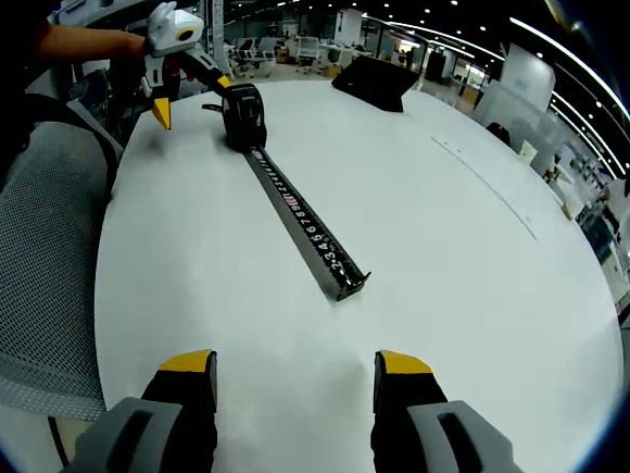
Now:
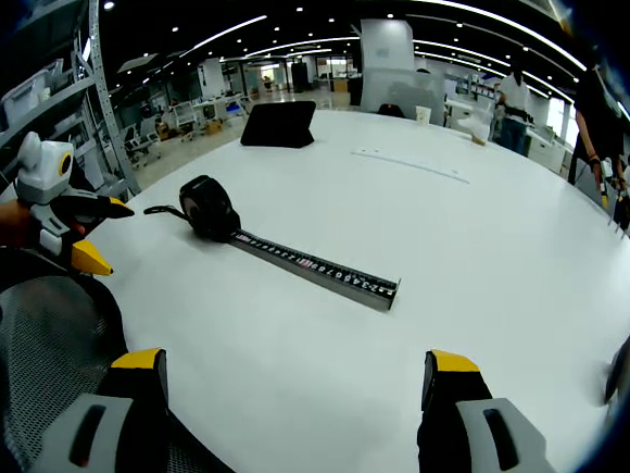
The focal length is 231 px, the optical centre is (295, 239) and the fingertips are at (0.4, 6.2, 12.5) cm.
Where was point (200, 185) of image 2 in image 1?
[240, 90]
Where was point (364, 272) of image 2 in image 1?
[339, 243]
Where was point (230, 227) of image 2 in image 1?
[254, 141]
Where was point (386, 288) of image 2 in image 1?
[348, 274]
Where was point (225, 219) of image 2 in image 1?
[252, 130]
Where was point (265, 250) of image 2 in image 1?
[267, 172]
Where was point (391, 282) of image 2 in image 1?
[359, 271]
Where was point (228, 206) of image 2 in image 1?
[260, 118]
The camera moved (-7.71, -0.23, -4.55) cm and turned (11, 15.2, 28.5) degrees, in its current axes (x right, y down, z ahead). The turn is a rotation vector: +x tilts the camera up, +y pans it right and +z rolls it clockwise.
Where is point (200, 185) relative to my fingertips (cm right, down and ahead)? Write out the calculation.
In image 1: (240, 90)
Lens distortion: too large to triangulate
Depth by eye ~ 28.4 cm
Right of the camera ~ -12.7 cm
Down from the camera ~ -7.2 cm
Offset = (right, down, depth) - fingertips = (-12.7, -7.2, 28.4) - (0.4, 6.2, 12.5) = (-13.1, -13.4, 15.9) cm
If I closed now, would that point be between the fingertips? no
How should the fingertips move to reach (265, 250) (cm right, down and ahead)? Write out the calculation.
In image 1: (267, 172)
Lens distortion: small
Without the rotation = (267, 172) rotated by (-11, -15.2, -28.5) degrees = (185, 251)
Shift in x = 185 - 265 = -80 px
Pixels from centre = 185 - 295 = -110 px
Depth = (focal length * move right - pixels from centre * move ahead) / shift = (231 * (-7.71) - (-110) * (-4.55)) / (-80) = (-1781.01 - 500.5) / (-80) = -2281.51 / (-80) = 28.5 cm
Right of the camera = (x - centre x) * depth / focal length = (265 - 295) * 28.5 / 231 = -3.7 cm
Down from the camera = (y - centre y) * depth / focal length = (250 - 239) * 28.5 / 231 = 1.4 cm
Offset = (right, down, depth) - fingertips = (-3.7, 1.4, 28.5) - (0.4, 6.2, 12.5) = (-4.1, -4.8, 16.0) cm
If I closed now, would that point be between the fingertips? no
